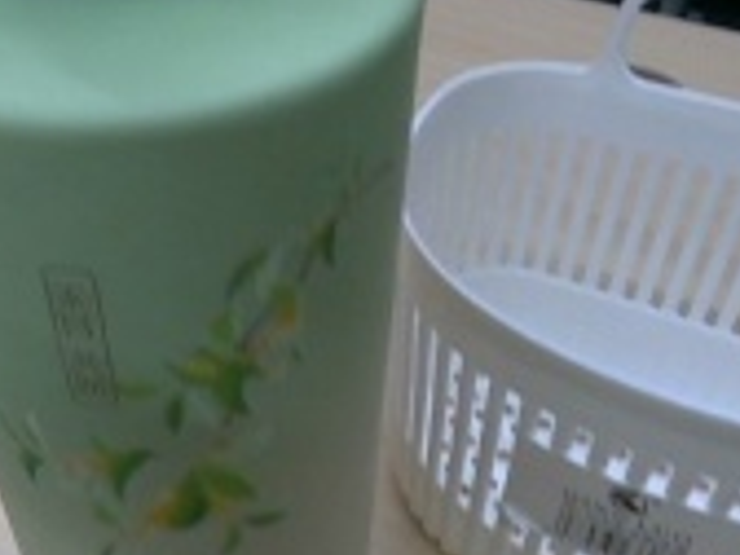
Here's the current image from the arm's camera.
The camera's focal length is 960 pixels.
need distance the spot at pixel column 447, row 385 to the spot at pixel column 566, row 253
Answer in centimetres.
It's about 11.4 centimetres.
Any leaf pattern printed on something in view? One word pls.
Yes
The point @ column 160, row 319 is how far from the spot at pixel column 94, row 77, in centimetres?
Estimated: 3.3 centimetres.
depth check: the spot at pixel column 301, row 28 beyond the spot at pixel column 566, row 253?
nope
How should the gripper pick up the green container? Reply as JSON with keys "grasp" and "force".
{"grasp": "around the sides of the body, keeping it upright", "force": "gentle but firm"}
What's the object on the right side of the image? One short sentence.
It's a white plastic basket with slotted sides.
